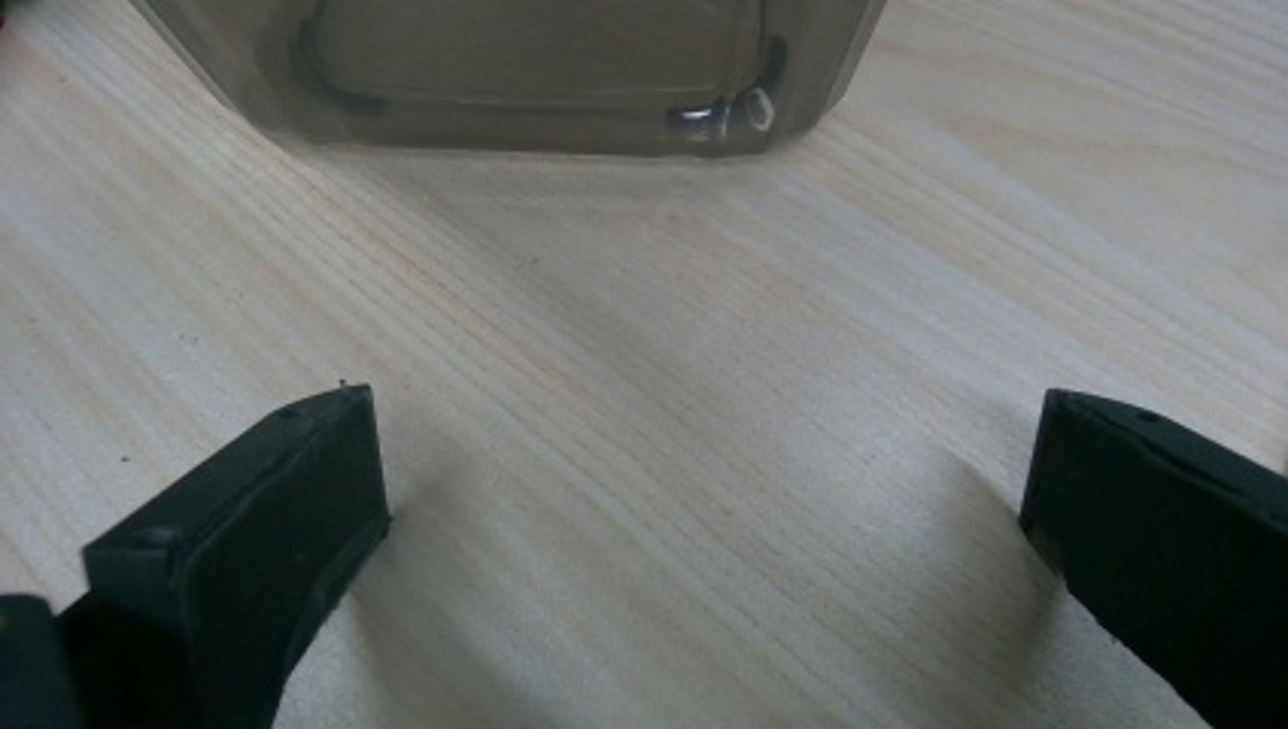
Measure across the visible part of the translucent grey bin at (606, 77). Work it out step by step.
Real size ≈ 13.6 cm
Opposite edges: (208, 78), (849, 78)
Apparent size = 849 − 208 = 641 px
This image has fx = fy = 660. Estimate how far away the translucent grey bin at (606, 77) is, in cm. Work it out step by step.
Depth = focal length × real size ÷ apparent size = 660 × 13.6 ÷ 641 = 14.0 cm
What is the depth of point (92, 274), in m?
0.118
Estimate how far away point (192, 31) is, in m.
0.146
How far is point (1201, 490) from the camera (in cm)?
6.1
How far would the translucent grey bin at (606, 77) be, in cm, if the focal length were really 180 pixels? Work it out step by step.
Depth = focal length × real size ÷ apparent size = 180 × 13.6 ÷ 641 = 3.8 cm
